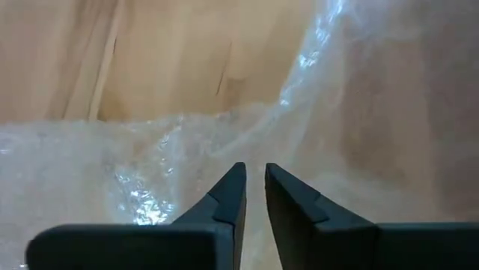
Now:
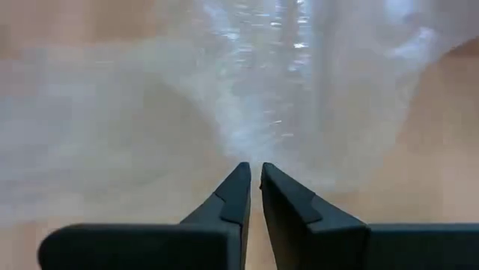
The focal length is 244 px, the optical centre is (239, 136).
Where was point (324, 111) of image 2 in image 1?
hidden
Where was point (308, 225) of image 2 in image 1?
on the gripper
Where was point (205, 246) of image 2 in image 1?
on the gripper
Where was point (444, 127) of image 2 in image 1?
hidden
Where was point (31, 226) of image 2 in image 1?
out of view
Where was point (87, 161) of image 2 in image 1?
out of view
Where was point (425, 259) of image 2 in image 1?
on the gripper
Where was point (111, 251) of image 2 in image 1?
on the gripper
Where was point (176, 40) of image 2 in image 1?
[36, 133]
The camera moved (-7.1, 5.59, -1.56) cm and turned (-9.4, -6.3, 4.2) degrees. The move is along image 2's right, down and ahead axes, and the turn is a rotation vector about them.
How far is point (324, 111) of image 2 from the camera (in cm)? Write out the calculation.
In image 1: hidden, so can't triangulate
Depth by eye ≈ 18.4 cm
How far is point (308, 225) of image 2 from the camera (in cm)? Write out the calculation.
In image 1: it moves with the camera, so can't triangulate
Depth by eye ≈ 5.7 cm
